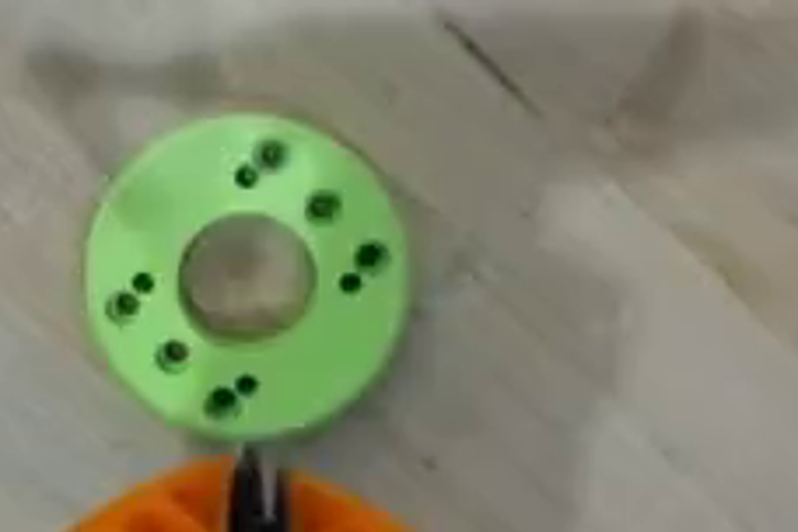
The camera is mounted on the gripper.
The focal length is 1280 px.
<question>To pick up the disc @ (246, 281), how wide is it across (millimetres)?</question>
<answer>~88 mm.</answer>
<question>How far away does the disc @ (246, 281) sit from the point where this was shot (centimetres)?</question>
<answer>~36.5 cm.</answer>
